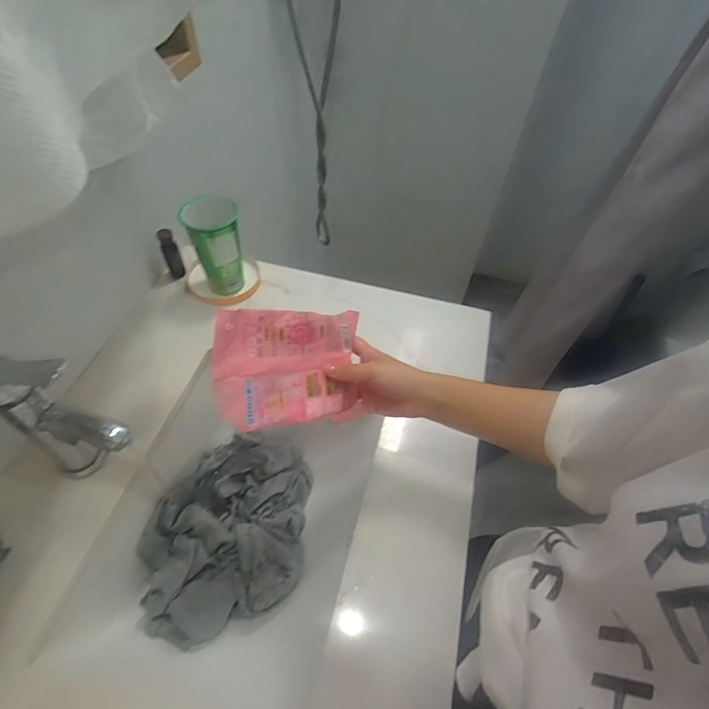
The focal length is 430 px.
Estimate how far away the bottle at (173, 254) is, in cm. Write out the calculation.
Edge pixels: (161, 228), (180, 279)
Physical size ≈ 8.8 cm
Apparent size = sqrt((180 - 161)^2 + (279 - 228)^2) = 54 px
Distance from the camera = focal length * physical size / apparent size = 430 * 8.8 / 54 = 70.1 cm
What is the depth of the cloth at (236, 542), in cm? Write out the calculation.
Edge pixels: (218, 445), (216, 636)
Physical size ≈ 26.2 cm
Apparent size = sqrt((218 - 216)^2 + (636 - 445)^2) = 191 px
Distance from the camera = focal length * physical size / apparent size = 430 * 26.2 / 191 = 59.0 cm
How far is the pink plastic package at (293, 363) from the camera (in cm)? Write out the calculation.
Edge pixels: (210, 358), (351, 358)
Physical size ≈ 14.5 cm
Apparent size = 351 - 210 = 141 px
Distance from the camera = focal length * physical size / apparent size = 430 * 14.5 / 141 = 44.2 cm
